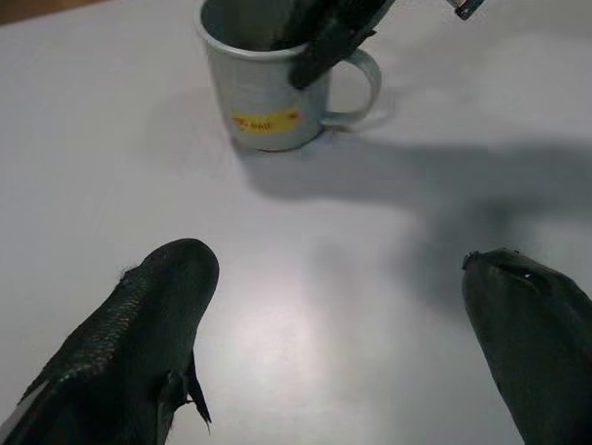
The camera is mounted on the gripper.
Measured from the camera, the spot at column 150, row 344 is 6.7 cm away.
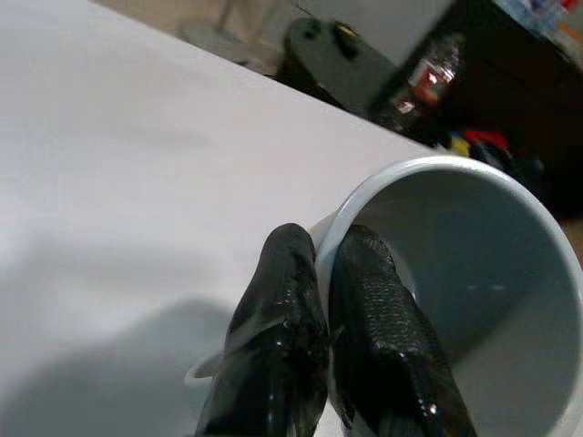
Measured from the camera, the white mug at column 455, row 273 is 12.9 cm away.
